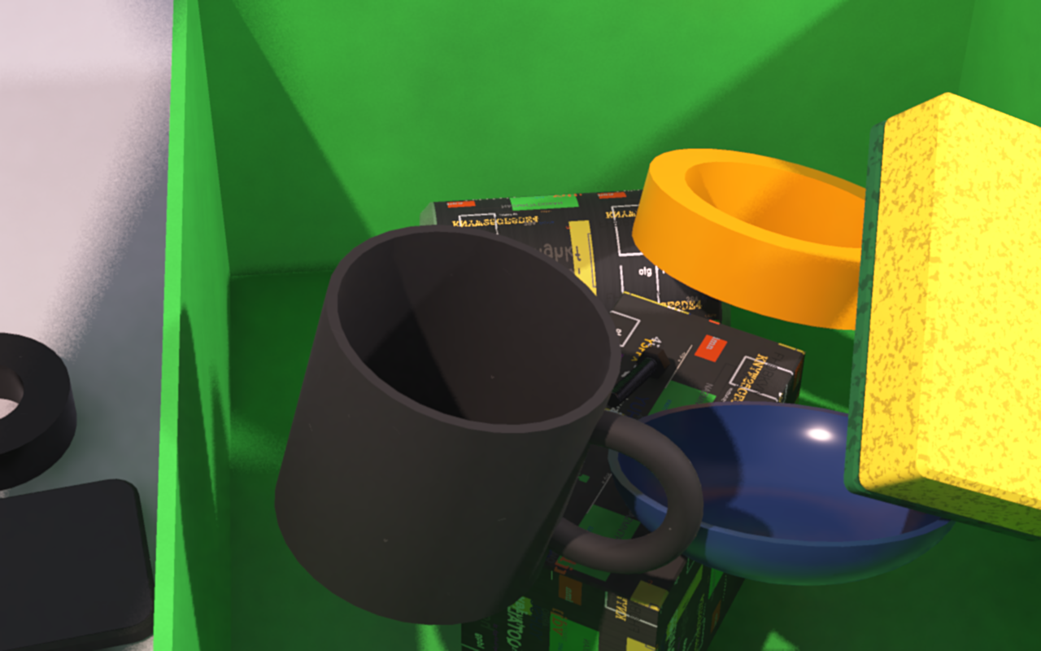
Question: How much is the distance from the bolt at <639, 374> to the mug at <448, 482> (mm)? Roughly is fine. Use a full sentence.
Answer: Taking depth into account, the bolt at <639, 374> and the mug at <448, 482> are 149 millimeters apart.

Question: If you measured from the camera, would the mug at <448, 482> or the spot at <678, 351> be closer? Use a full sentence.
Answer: In this photo, of the mug at <448, 482> and the spot at <678, 351>, the one closer to the camera is the mug at <448, 482>.

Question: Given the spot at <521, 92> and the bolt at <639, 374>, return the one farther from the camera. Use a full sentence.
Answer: From the camera's viewpoint, the farther of the spot at <521, 92> and the bolt at <639, 374> is the spot at <521, 92>.

